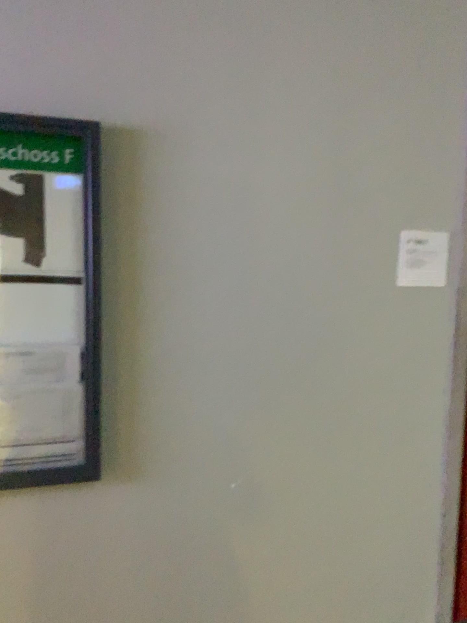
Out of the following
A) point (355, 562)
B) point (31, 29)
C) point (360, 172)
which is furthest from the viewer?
point (355, 562)

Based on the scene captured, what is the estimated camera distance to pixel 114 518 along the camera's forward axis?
5.67 ft

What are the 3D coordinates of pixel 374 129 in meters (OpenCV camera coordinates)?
(0.53, -0.65, 1.88)

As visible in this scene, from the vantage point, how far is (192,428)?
178 centimetres

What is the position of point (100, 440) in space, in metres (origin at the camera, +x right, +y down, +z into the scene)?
(-0.44, 0.45, 1.69)

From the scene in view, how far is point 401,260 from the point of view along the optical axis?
6.42 feet

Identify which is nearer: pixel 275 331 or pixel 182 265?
pixel 182 265

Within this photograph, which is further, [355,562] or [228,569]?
[355,562]

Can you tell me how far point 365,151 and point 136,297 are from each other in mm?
992

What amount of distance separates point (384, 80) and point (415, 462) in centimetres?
149

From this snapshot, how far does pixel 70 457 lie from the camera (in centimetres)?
165

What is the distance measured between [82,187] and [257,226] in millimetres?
598

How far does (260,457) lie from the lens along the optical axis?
6.12 ft

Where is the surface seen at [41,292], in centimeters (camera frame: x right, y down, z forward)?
(-60, -4, 160)

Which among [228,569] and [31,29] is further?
[228,569]

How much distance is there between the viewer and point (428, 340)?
2.03m

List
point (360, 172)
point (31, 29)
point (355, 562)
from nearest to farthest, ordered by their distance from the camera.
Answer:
point (31, 29) → point (360, 172) → point (355, 562)

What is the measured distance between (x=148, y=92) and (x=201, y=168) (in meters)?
0.29

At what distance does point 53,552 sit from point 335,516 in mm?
1037

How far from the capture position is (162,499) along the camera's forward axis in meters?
1.77

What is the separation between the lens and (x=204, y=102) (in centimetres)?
169

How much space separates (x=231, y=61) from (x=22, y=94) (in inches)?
26.8

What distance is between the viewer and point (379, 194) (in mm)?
1912
